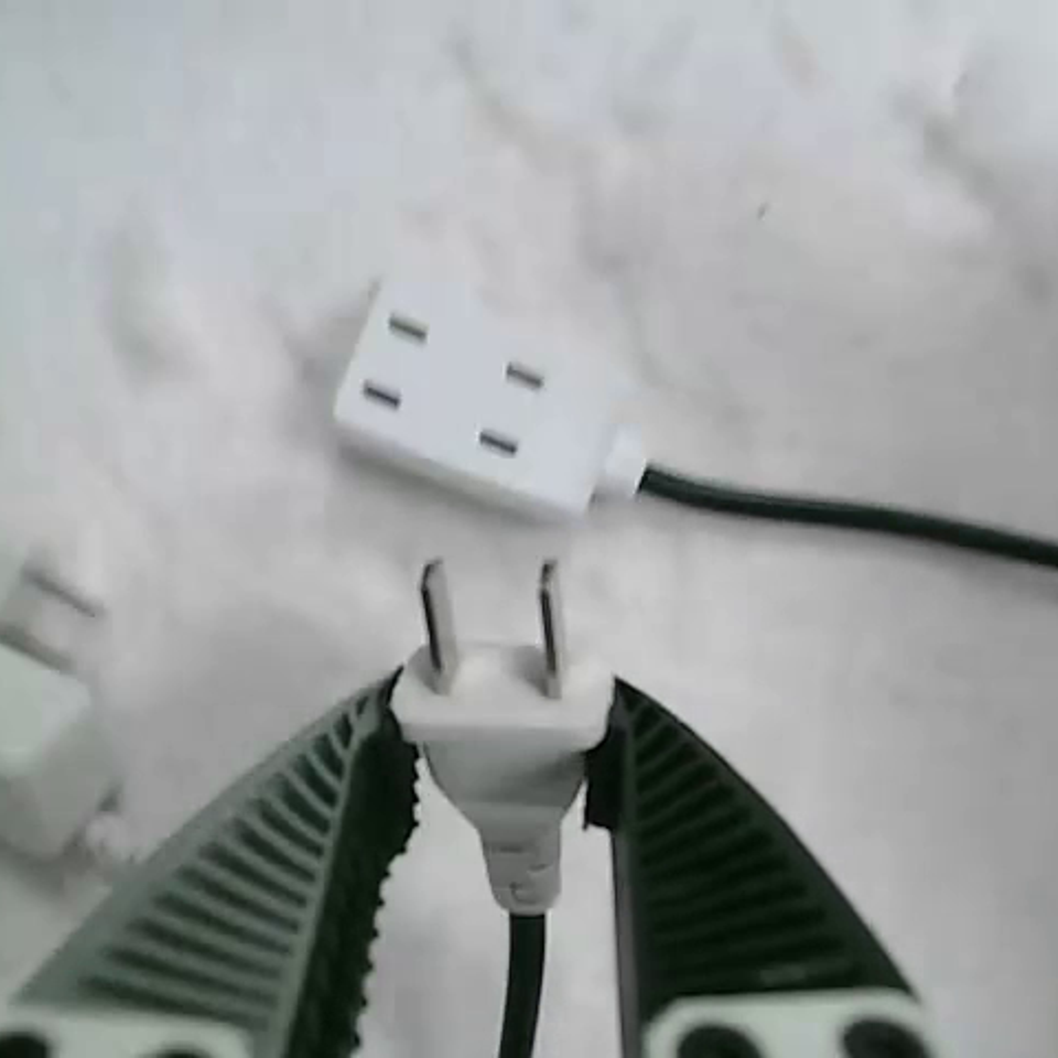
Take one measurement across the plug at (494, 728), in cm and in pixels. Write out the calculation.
Actual size ≈ 2.3 cm
Edges: (393, 703), (585, 751)
Apparent size = √((585 - 393)² + (751 - 703)²) = 198 px
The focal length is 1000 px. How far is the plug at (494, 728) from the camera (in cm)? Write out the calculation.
Depth = focal length × actual size / apparent size = 1000 × 2.3 / 198 = 11.6 cm
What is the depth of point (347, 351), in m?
0.193
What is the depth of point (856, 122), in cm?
17.3
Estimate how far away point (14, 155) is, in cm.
20.4
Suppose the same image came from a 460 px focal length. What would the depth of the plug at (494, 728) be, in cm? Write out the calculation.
Depth = focal length × actual size / apparent size = 460 × 2.3 / 198 = 5.3 cm
